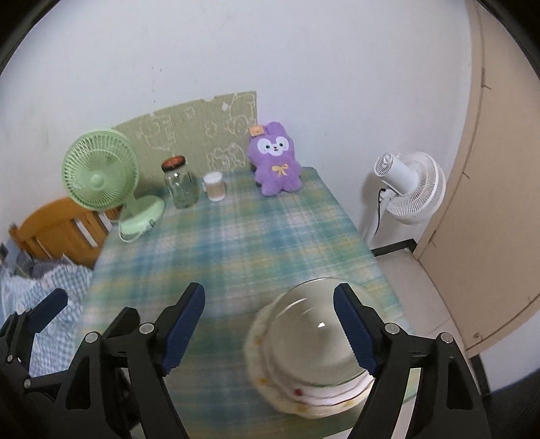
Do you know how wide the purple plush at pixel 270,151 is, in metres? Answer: about 0.12 metres
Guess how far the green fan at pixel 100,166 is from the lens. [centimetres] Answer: about 34 centimetres
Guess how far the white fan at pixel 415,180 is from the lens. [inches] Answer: about 23 inches
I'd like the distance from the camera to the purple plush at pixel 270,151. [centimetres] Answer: about 56 centimetres
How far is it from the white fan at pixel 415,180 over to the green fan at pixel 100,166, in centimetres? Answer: about 94 centimetres
